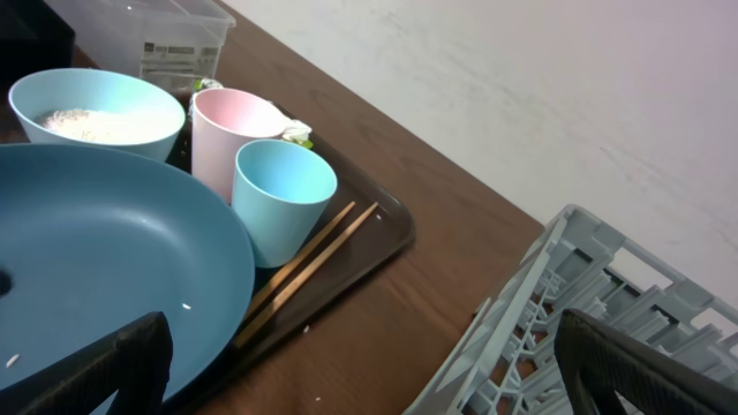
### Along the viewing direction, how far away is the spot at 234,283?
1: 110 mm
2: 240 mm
2

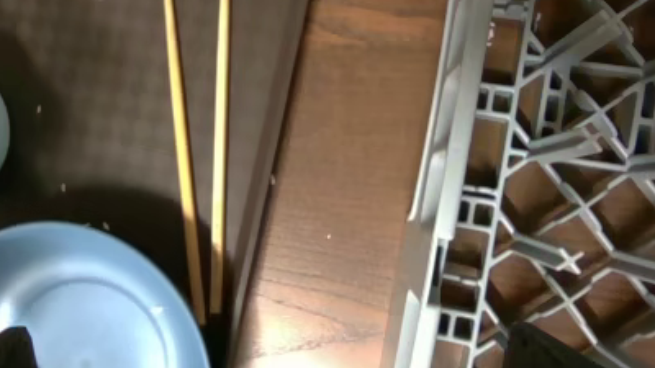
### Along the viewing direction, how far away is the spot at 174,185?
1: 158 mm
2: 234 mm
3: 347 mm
3

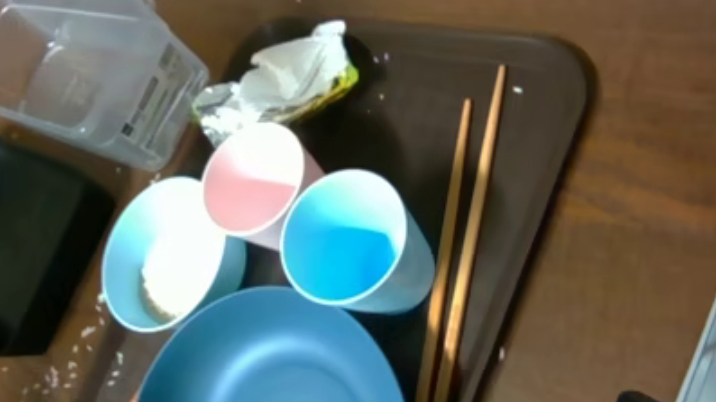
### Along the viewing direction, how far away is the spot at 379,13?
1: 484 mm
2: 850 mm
1

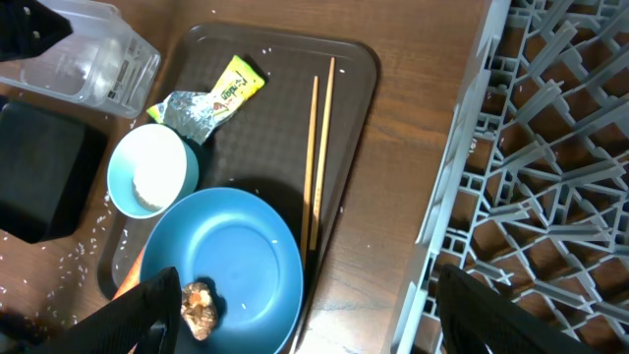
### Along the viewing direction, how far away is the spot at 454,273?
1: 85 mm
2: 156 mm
1

